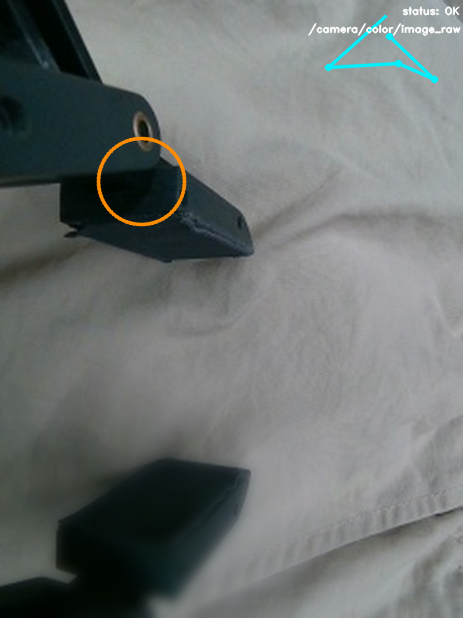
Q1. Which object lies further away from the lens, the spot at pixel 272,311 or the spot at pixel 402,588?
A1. spot at pixel 402,588

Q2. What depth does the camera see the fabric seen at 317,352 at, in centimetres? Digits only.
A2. 14.6

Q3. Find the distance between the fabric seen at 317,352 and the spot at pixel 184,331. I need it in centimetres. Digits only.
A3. 5.2

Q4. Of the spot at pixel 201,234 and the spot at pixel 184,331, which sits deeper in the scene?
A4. spot at pixel 184,331

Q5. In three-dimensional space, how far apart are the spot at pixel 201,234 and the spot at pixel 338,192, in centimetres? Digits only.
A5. 8.4

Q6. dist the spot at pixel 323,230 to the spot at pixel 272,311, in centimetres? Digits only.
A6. 3.7

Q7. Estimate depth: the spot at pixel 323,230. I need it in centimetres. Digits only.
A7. 15.0

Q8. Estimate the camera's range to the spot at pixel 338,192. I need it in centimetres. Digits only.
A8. 15.1

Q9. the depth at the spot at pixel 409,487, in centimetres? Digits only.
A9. 16.7

